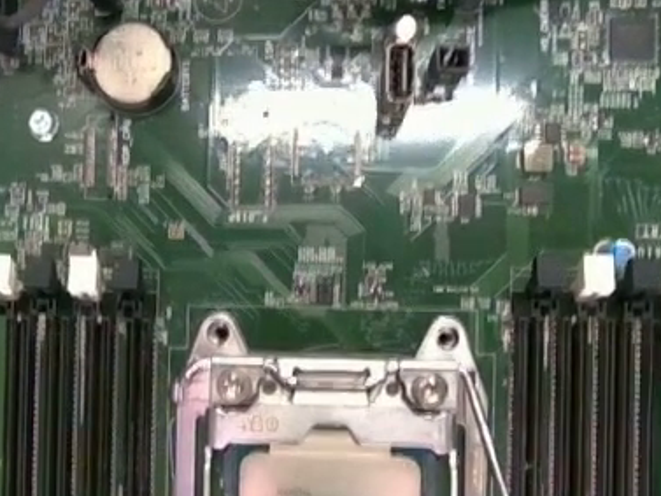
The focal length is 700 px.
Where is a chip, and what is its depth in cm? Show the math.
Position in the image: (632, 34)
Opposite edges: (607, 38), (656, 38)
Size in pixels = 656 - 607 = 49 px
Real size: about 1.2 cm
Distance from the camera = focal length * real size / size in pixels = 700 * 1.2 / 49 = 17.1 cm
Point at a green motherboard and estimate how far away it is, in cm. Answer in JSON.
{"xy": [260, 200], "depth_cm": 17.3}
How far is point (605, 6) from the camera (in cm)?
16.9
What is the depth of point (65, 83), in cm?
17.7
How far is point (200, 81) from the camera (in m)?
0.174
